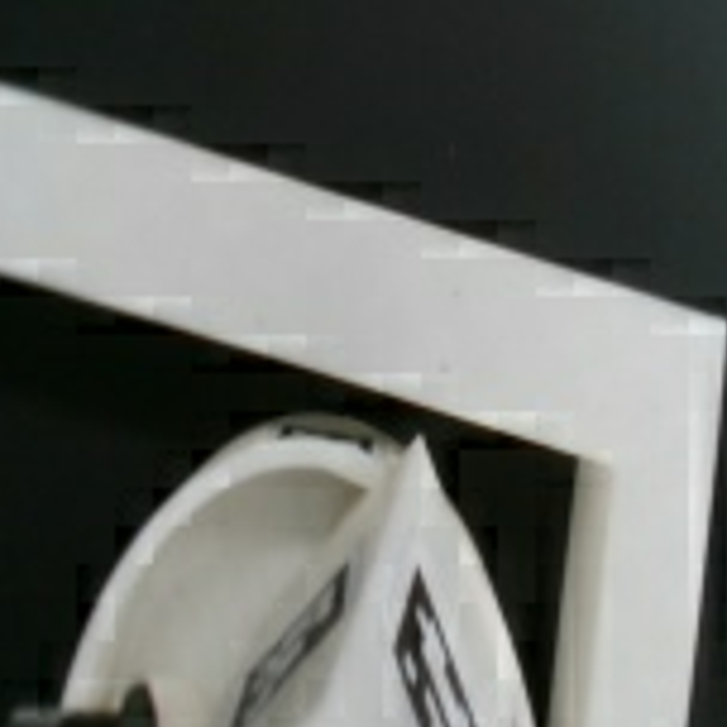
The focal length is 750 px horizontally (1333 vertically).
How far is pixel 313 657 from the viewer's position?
0.10 meters

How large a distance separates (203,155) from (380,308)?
0.124ft

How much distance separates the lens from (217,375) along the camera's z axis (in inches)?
7.06

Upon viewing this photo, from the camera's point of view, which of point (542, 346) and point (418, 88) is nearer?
point (542, 346)

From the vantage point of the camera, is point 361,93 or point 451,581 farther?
point 361,93

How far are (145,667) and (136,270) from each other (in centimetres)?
4.8

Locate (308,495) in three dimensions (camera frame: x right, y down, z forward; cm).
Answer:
(-1.2, 1.6, 16.8)

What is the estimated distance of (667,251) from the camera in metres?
0.17

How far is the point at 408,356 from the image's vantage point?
149 mm

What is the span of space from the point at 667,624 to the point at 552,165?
65 millimetres

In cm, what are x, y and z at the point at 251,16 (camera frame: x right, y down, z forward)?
(-2.6, -4.5, 17.8)

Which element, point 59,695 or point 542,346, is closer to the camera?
point 542,346

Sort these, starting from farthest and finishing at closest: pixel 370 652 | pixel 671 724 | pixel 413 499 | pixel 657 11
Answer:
pixel 657 11 → pixel 671 724 → pixel 413 499 → pixel 370 652

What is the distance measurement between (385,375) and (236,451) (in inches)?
1.17

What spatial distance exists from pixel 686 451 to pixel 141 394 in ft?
0.40

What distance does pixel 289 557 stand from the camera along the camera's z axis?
0.555ft

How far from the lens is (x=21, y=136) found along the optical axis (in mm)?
150

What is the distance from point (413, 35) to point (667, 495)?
0.08 m

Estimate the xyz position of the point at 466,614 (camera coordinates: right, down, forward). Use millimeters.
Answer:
(19, 26, 137)

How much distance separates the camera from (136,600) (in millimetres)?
157

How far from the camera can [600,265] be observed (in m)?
0.18

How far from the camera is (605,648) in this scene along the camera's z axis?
0.488 feet

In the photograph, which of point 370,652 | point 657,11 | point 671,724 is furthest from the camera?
point 657,11
